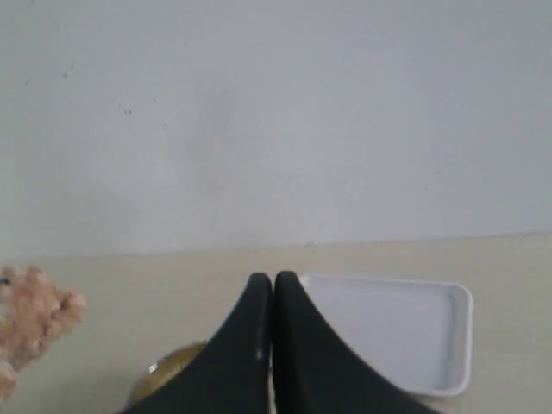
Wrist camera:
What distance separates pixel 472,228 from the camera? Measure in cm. The camera is 70.2 centimeters from pixel 472,228.
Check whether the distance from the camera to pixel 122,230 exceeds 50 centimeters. yes
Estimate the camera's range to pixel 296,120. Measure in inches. It's 27.5 inches away.
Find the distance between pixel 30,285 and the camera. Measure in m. Roughly 0.437 meters.
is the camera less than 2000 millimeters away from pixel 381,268 yes
